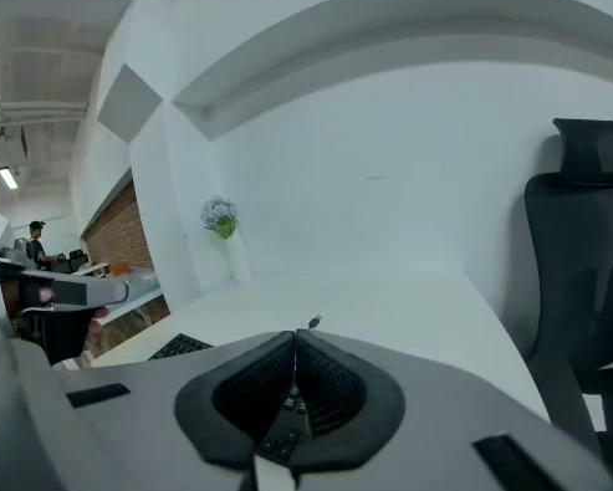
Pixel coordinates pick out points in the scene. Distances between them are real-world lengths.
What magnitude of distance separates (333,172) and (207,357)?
531 millimetres

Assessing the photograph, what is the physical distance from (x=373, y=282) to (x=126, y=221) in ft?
6.18

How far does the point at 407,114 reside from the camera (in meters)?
0.40

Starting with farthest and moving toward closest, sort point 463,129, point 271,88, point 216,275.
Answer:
1. point 216,275
2. point 271,88
3. point 463,129

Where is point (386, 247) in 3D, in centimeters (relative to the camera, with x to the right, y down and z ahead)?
(23.0, 0.8, 52.4)

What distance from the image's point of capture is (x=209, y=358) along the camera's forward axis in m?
0.07

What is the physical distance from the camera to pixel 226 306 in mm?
506

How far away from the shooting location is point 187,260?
0.60 meters

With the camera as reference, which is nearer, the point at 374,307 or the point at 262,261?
the point at 374,307

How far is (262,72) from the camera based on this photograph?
49.1cm

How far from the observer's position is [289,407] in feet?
0.65

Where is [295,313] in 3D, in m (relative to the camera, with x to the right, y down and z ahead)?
(-0.026, 0.161, 0.428)

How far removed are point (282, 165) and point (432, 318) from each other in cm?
56.9

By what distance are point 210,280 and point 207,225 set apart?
0.712 ft

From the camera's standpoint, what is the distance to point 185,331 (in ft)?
1.31

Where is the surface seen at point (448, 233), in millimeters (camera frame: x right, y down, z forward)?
(385, -30, 444)

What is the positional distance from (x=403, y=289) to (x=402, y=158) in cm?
33.7

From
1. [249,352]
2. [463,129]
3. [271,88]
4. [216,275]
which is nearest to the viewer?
[249,352]

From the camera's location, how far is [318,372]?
0.277 feet

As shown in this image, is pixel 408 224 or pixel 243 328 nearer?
pixel 243 328

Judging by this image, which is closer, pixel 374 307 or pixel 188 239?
pixel 374 307

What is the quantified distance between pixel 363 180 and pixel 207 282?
0.63m

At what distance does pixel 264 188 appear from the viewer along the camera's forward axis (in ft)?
2.03
